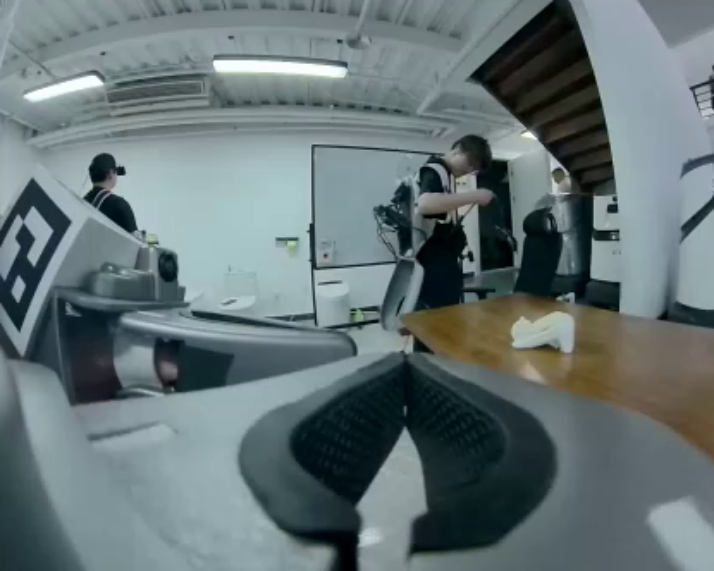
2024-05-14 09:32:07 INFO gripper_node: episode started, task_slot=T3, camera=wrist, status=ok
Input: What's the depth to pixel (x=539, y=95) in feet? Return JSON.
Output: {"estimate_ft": 5.8}
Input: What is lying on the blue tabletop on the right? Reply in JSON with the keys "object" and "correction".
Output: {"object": "a pale, cream-coloured curved item", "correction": "the tabletop is brown, not blue"}
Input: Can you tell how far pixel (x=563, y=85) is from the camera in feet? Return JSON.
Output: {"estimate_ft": 4.8}
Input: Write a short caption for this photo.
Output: Gripper view of a white-walled workroom
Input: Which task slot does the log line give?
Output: T3
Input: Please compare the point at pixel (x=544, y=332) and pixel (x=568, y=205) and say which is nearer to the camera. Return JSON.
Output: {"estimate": "point at pixel (x=544, y=332)"}
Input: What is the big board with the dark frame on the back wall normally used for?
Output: It is normally used for writing and drawing on with erasable markers.
